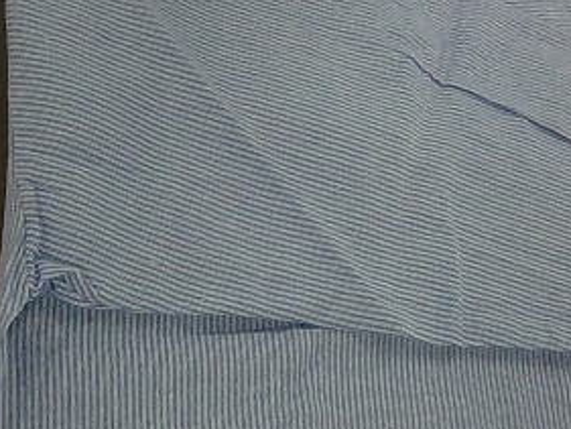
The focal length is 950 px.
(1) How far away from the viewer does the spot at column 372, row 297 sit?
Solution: 37.9 cm
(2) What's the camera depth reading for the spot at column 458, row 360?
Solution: 38.0 cm
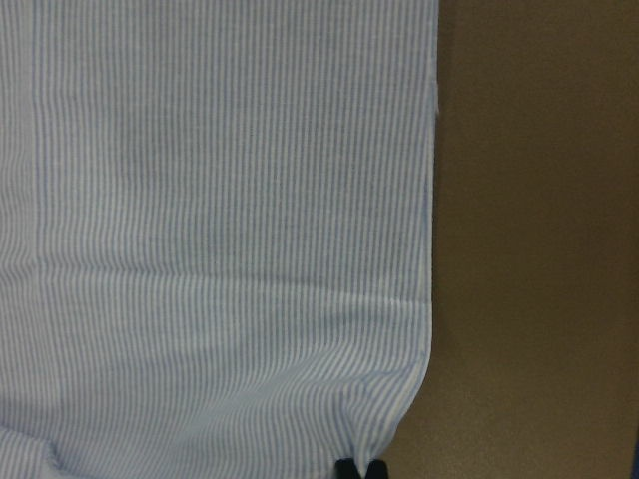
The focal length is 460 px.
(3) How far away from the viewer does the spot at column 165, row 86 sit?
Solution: 18.0 cm
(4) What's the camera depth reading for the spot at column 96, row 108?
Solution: 18.2 cm
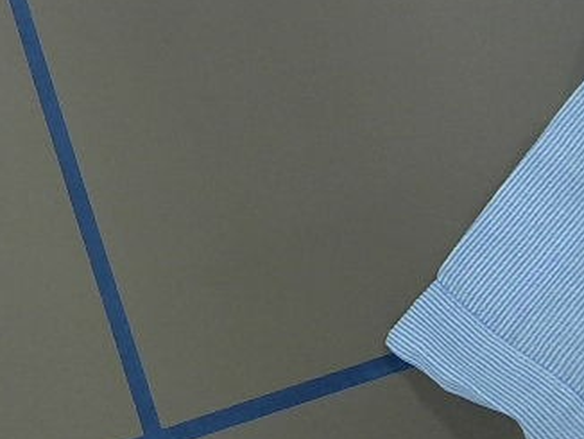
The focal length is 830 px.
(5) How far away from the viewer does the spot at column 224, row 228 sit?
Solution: 44.8 cm
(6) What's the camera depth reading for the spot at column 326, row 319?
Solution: 44.4 cm
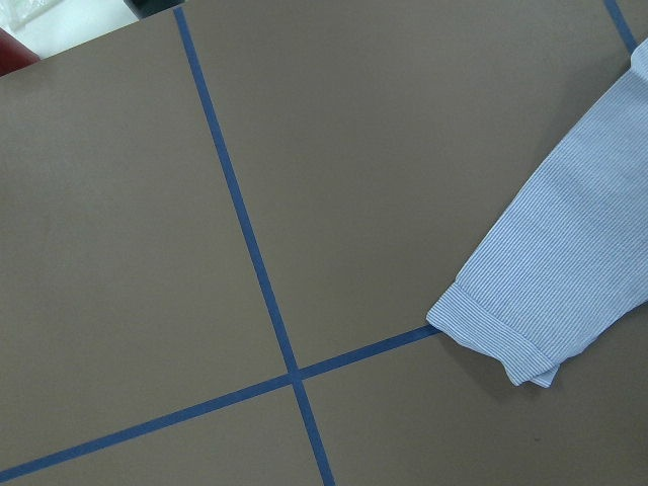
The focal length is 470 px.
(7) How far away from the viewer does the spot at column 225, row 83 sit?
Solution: 47.5 cm
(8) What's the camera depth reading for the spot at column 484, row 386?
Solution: 41.2 cm
